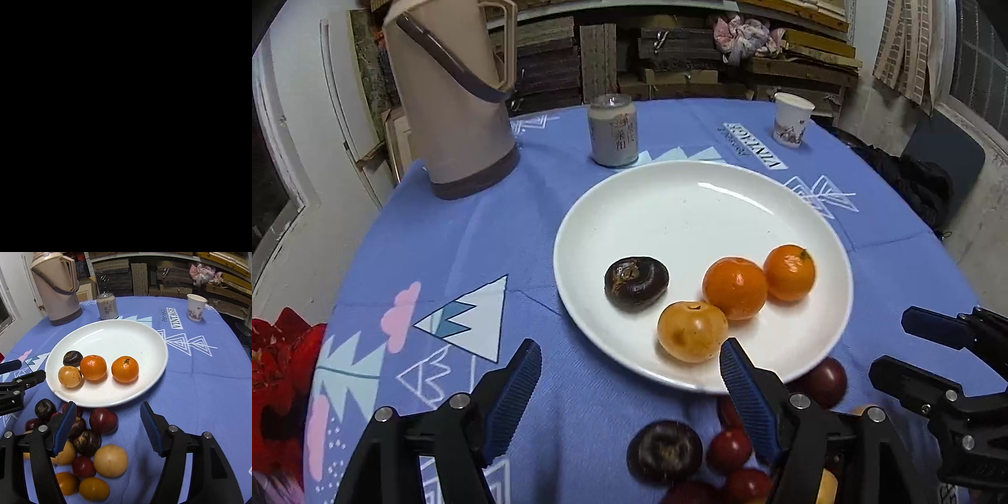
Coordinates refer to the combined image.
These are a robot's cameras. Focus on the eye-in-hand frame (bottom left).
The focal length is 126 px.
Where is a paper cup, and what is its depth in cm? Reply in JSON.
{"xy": [196, 308], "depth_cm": 29.4}
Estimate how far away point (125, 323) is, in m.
0.318
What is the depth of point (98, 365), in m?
0.206
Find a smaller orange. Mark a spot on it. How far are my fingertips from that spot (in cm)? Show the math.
Where the fingertips would meet: at (108, 407), depth ≈ 12.9 cm
Smaller orange: at (124, 369), depth ≈ 19.7 cm
Forward = object depth − fingertip depth = 19.7 − 12.9 = 6.8 cm
Right of the fingertips ≈ 2.6 cm
Down from the fingertips ≈ -4.1 cm
Straight-line distance = √(forward² + right² + down²) = √(6.8² + 2.6² + (-4.1)²) = 8.4 cm
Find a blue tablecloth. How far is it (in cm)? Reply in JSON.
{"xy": [212, 385], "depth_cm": 17.9}
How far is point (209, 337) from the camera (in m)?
0.267
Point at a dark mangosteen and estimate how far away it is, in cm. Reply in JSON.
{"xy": [73, 358], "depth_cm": 26.0}
